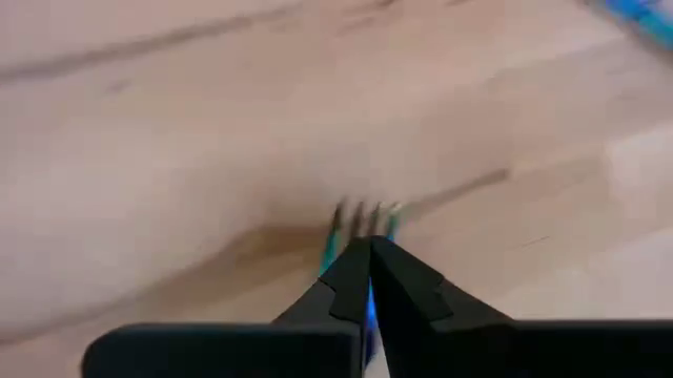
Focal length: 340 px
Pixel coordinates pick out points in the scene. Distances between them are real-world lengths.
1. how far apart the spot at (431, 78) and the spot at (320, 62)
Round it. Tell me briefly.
~4cm
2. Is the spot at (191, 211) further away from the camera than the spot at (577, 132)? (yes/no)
no
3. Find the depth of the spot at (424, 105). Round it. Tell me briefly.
It's 13cm away.
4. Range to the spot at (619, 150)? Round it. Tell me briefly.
About 15cm.
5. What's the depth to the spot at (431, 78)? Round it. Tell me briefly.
Around 13cm.
